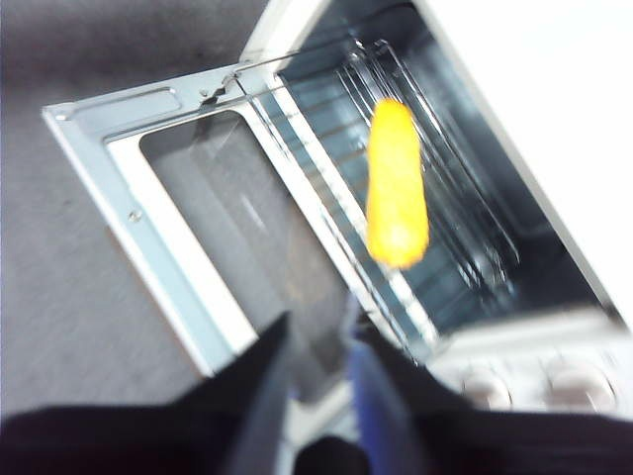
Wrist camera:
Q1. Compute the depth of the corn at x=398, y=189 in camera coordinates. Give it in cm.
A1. Around 30.2 cm.

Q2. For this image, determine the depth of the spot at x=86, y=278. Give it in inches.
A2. Around 11.6 in.

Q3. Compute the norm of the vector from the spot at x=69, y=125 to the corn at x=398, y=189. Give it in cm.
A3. Around 20.9 cm.

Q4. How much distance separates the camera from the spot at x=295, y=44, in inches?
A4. Around 13.1 in.

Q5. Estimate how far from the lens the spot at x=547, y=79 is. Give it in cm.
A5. Around 25.6 cm.

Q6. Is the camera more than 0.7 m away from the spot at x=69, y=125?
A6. No.

